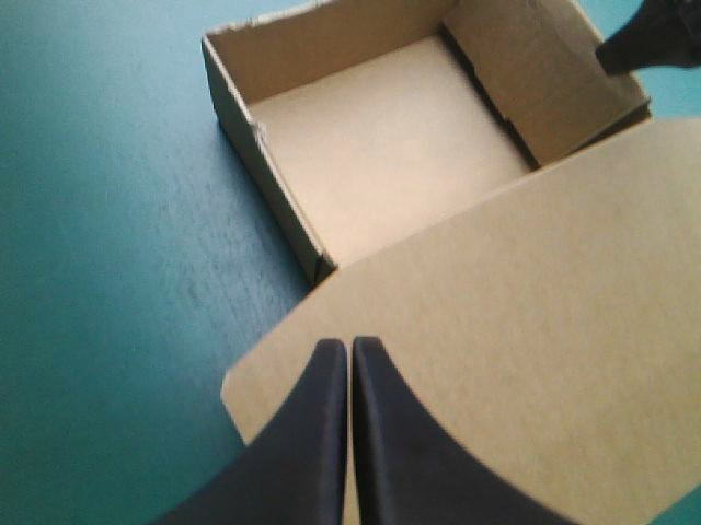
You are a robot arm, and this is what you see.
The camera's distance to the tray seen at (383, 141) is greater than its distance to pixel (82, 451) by 11.4 centimeters.
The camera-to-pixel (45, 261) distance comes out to 41.3 centimeters.
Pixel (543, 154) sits 48.3 centimeters from the camera.
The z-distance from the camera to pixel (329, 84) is 49.9 centimeters.
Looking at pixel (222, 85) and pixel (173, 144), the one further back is pixel (173, 144).
